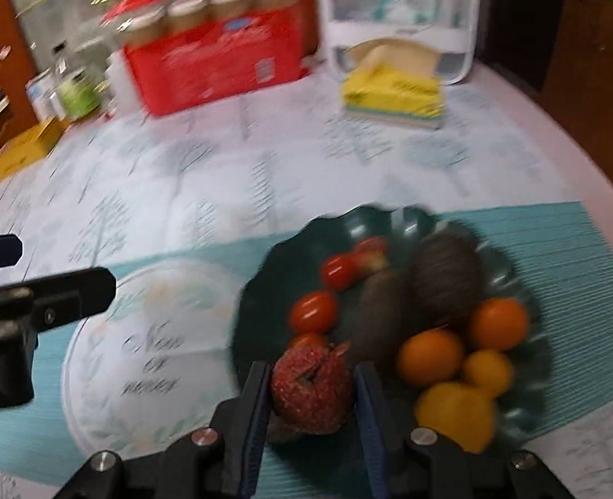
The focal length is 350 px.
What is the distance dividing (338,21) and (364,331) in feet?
1.534

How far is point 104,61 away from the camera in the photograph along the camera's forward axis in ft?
1.686

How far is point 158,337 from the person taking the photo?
0.860 feet

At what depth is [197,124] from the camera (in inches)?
19.09

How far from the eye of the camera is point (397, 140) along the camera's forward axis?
408 mm

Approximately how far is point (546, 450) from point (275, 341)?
22.4 centimetres

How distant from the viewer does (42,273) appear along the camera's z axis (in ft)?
1.068

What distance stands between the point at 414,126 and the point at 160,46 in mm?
388

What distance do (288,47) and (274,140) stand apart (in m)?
0.202

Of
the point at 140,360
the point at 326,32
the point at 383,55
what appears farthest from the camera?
the point at 326,32

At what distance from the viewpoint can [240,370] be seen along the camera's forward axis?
21.5 cm

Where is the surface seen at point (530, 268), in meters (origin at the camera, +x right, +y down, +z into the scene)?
(0.211, 0.013, 0.273)

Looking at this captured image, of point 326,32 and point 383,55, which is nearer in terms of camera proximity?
point 383,55

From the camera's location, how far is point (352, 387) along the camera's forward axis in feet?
0.353

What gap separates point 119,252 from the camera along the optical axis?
330 millimetres

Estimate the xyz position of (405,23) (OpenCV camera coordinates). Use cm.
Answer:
(15.0, -35.5, 43.3)

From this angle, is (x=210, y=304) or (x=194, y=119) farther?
(x=194, y=119)
